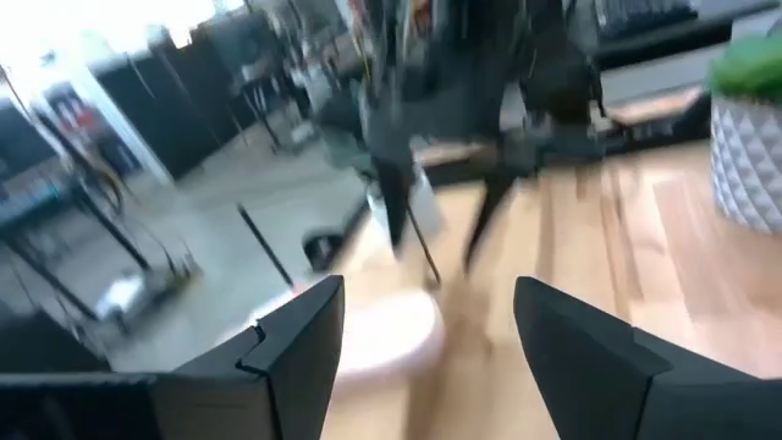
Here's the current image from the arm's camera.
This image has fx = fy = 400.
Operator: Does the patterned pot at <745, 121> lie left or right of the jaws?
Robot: right
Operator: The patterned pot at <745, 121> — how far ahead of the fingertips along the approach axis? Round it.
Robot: 27 centimeters
